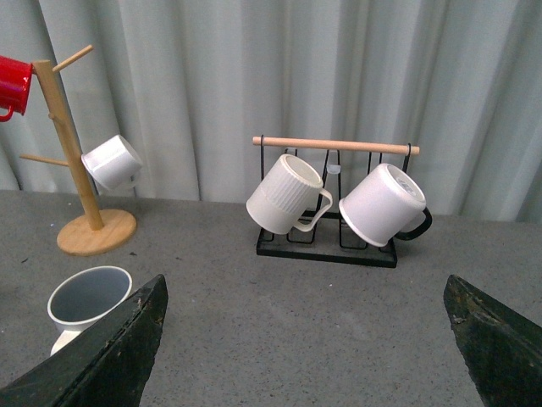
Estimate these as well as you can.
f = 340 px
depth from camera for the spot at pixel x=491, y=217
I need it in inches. Approximately 26.5 in
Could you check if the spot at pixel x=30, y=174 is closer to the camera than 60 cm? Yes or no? No
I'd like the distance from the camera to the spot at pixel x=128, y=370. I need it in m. Approximately 0.077 m
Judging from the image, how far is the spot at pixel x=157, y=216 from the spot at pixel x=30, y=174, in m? Approximately 0.334 m
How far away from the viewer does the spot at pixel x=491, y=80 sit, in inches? Approximately 21.2 in
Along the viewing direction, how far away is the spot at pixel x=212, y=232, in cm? Approximately 61.2 cm
